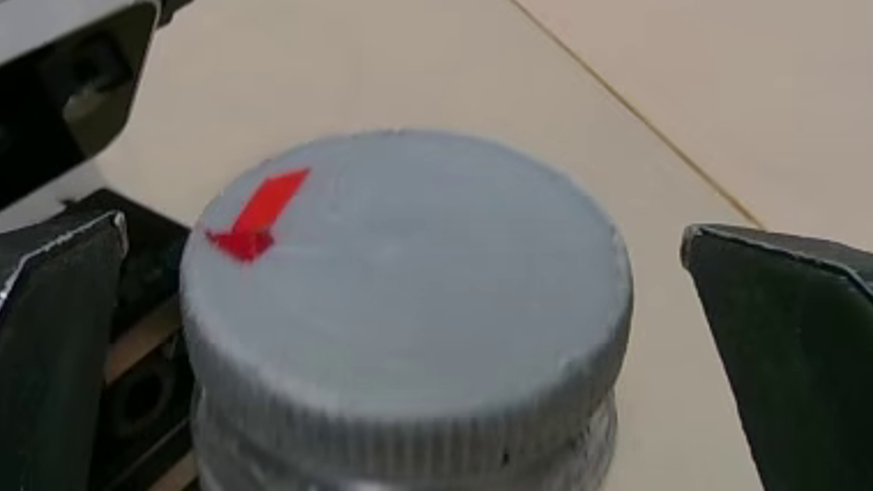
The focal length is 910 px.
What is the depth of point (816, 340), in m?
0.078
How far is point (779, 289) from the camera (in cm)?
8.3
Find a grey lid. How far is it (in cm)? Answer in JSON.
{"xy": [429, 321], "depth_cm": 8.4}
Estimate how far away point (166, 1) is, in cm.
16.2
